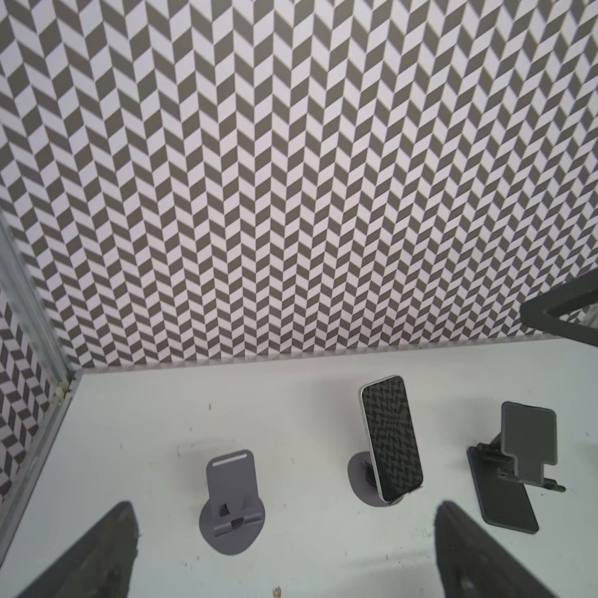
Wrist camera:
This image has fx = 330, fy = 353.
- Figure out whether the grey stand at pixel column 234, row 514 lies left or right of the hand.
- From the hand's current position, the grey stand at pixel column 234, row 514 is to the left.
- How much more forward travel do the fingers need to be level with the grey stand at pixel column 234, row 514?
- To be level with the grey stand at pixel column 234, row 514, the gripper must still advance 22.1 centimetres.
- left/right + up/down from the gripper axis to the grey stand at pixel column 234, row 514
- To center the grey stand at pixel column 234, row 514 on the tool axis, the gripper moves 5.0 centimetres left and 31.9 centimetres down.
